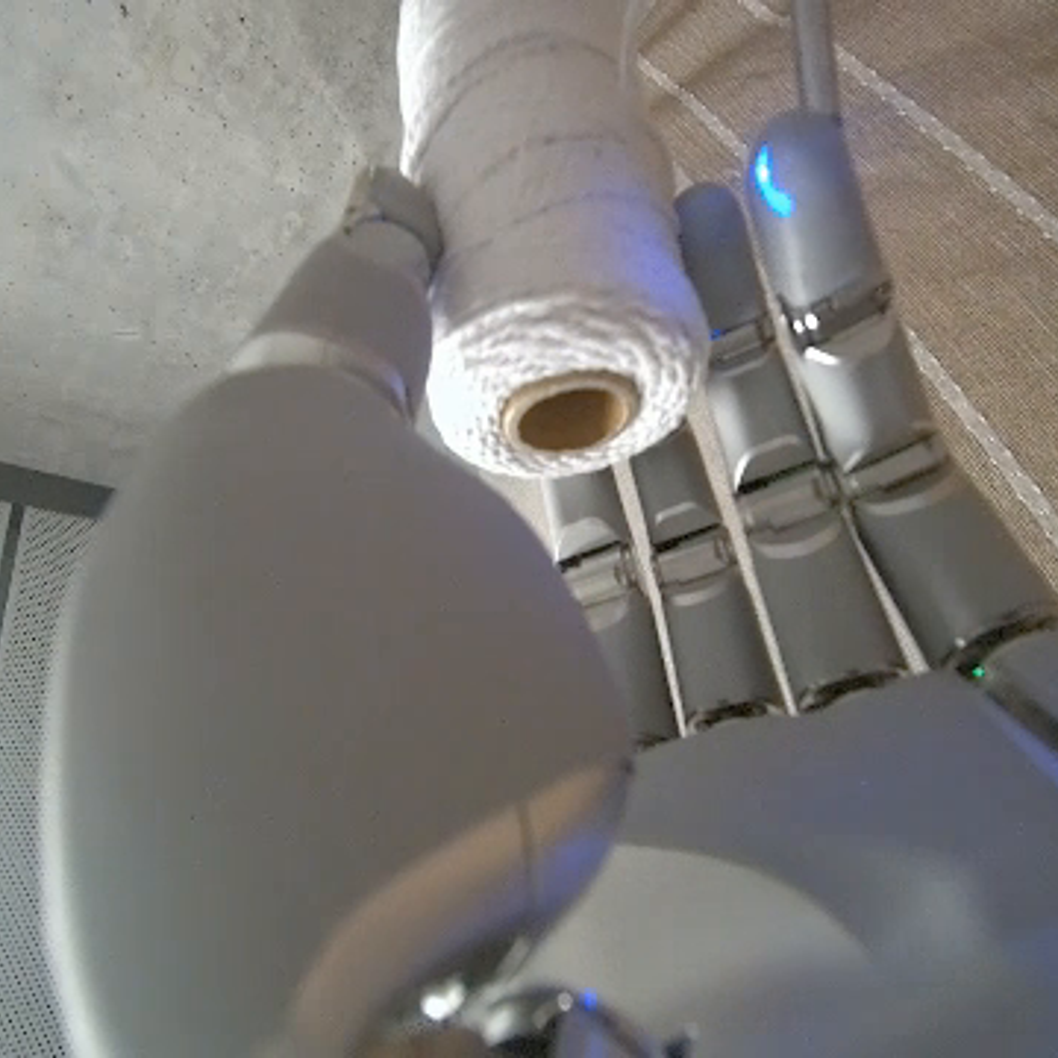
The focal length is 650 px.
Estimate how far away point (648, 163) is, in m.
0.121
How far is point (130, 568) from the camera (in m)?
0.055
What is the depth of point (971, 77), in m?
0.522
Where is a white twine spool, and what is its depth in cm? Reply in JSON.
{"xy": [568, 310], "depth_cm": 10.1}
